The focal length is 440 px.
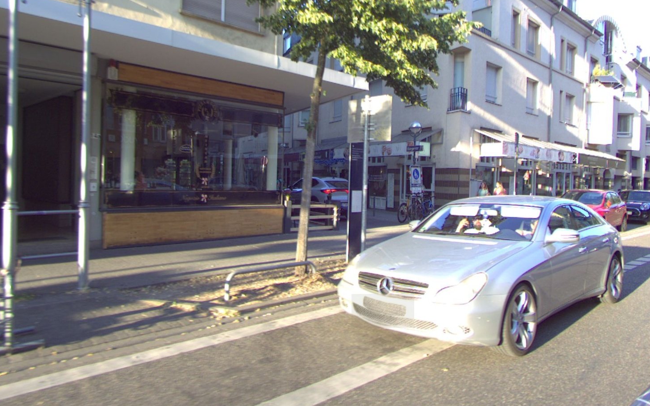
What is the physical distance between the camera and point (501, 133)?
60.3ft

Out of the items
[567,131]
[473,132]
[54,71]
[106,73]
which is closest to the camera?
[54,71]

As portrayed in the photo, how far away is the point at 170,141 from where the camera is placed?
62.7 ft

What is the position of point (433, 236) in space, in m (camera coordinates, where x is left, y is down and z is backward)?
(-1.20, 0.35, -5.05)

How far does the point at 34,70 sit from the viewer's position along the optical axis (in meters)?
7.50

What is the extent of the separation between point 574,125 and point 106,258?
26115mm

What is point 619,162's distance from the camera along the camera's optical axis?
2751 centimetres

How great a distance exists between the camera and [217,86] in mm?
10065

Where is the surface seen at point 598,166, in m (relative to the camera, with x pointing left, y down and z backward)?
(-17.48, -2.33, -29.62)

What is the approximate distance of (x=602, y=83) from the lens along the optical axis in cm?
2762

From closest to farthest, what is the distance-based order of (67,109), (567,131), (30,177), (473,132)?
(67,109) < (30,177) < (473,132) < (567,131)

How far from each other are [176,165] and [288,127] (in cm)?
1507

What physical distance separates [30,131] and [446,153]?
14848 mm

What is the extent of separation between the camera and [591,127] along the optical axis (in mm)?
27768

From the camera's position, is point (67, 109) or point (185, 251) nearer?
point (185, 251)

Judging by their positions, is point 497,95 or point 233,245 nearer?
point 233,245

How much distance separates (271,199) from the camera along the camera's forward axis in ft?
37.1

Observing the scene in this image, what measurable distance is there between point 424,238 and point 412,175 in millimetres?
11135

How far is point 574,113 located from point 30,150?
2709cm

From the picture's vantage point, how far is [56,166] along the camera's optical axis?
10.1m

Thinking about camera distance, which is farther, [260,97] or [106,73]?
[260,97]

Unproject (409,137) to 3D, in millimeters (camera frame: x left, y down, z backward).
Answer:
(-3489, -2621, -18509)

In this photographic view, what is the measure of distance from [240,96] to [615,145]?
30.0m
